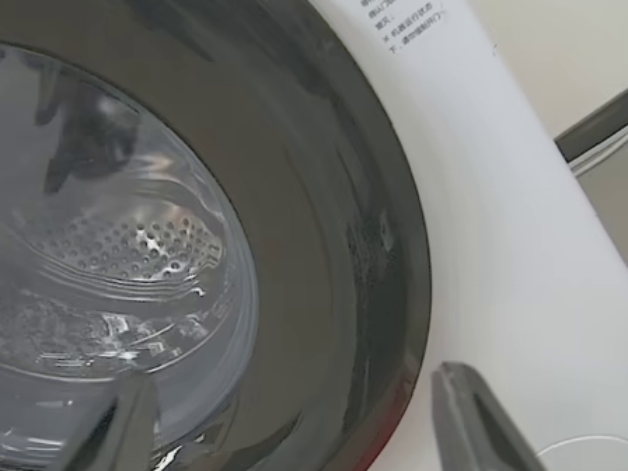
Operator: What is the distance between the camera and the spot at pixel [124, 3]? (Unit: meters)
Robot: Somewhere near 0.296 m.
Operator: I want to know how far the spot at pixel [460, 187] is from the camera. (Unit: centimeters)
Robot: The spot at pixel [460, 187] sits about 38.0 cm away.
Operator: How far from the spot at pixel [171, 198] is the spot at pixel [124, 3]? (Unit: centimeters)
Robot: About 14.1 cm.
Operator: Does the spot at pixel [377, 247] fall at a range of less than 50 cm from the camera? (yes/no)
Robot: yes
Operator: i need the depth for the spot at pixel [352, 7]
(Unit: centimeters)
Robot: Close to 33.3 cm.
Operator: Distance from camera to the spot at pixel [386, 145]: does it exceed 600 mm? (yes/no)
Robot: no
